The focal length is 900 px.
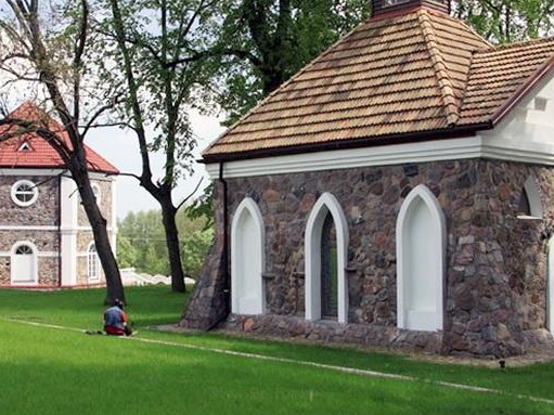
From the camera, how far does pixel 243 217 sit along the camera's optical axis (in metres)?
20.3

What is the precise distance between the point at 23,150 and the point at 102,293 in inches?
509

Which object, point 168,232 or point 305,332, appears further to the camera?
point 168,232

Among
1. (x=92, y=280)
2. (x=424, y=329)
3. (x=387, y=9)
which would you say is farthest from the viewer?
(x=92, y=280)

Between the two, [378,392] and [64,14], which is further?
[64,14]

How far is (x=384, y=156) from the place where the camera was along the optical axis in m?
17.2

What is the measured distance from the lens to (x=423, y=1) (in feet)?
65.8

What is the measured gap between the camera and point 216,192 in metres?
20.7

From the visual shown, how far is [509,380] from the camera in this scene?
510 inches

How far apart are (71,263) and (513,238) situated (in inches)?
1332

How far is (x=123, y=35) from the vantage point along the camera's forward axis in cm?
3031

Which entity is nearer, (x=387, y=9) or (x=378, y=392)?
(x=378, y=392)

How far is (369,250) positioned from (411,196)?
1508mm

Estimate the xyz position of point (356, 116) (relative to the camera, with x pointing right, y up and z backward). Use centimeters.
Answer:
(158, 182, -1800)

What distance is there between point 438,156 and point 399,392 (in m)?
6.09

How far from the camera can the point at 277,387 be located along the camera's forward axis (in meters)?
11.7

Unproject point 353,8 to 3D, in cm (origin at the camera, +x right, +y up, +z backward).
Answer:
(240, 622, -2804)

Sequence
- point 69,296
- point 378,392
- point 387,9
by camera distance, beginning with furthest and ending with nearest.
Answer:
point 69,296, point 387,9, point 378,392

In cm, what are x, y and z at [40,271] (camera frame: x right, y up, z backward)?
(-1218, -330, -4620)

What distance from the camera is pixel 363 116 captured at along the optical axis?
1783 cm

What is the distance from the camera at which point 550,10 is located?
30.9 meters

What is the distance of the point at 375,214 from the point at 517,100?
11.3 feet

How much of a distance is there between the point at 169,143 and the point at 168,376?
20.1m
